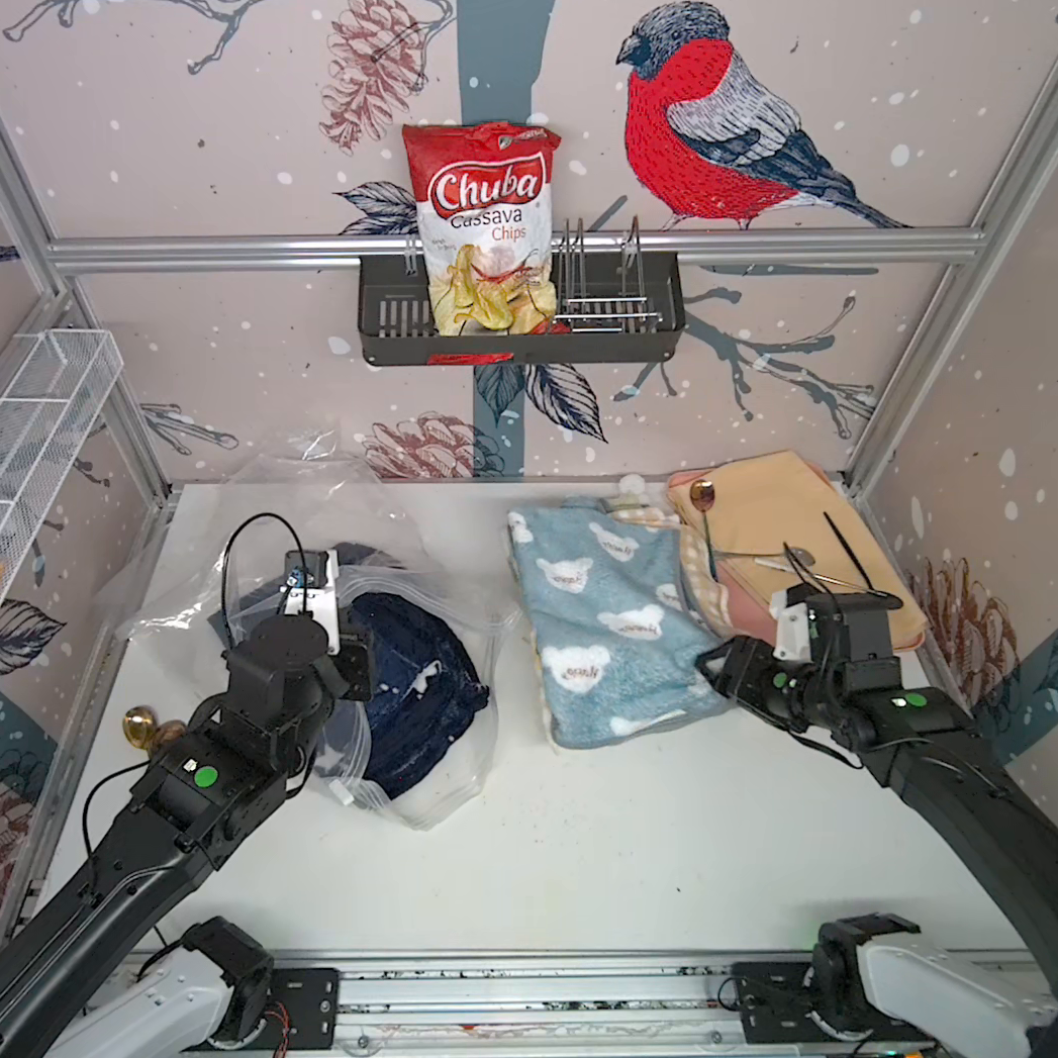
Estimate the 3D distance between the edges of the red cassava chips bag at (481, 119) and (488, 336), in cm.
23.8
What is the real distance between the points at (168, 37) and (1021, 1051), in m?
1.146
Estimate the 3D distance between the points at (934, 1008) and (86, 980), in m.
0.599
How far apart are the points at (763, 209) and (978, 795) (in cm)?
75.1
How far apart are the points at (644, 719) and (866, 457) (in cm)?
69.2
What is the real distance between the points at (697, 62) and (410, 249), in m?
0.383
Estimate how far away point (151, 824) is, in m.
0.489
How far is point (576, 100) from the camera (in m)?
0.858
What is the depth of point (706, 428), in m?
1.229
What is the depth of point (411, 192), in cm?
85.8
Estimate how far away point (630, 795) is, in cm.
89.4
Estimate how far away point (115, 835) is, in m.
0.482
